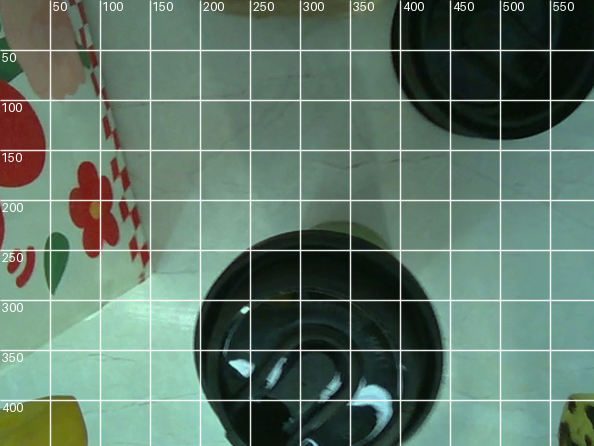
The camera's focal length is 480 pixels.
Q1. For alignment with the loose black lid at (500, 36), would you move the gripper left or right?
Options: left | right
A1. right

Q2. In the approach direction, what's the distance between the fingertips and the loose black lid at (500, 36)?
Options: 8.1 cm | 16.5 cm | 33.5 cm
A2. 16.5 cm

